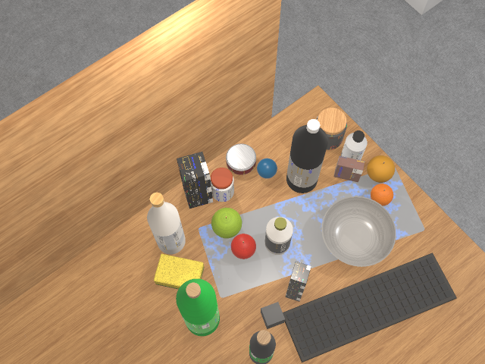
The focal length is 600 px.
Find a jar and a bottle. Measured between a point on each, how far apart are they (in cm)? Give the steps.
Jar: pixel (333, 126), depth ≈ 164.5 cm
Bottle: pixel (198, 306), depth ≈ 128.6 cm
Difference in the image plane ≈ 53.9 cm
Depth difference = 164.5 - 128.6 = 35.9 cm
Total distance = √(difference in the image plane² + depth difference²) = √(53.9² + 35.9²) = 64.8 cm
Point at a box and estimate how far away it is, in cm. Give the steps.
Pixel: (195, 180)
Edge pixels: (183, 183), (209, 176)
Apparent span = √((209 - 183)² + (183 - 176)²) = 27 px
Actual span ≈ 6.8 cm
Distance = focal length · actual span / apparent span = 600 · 6.8 / 27 = 151.1 cm
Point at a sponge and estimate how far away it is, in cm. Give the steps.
Pixel: (176, 271)
Edge pixels: (156, 268), (201, 278)
Apparent span = √((201 - 156)² + (278 - 268)²) = 46 px
Actual span ≈ 11.8 cm
Distance = focal length · actual span / apparent span = 600 · 11.8 / 46 = 153.9 cm
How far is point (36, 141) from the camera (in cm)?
146.6
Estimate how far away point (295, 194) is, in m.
1.676
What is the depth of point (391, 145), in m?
2.517
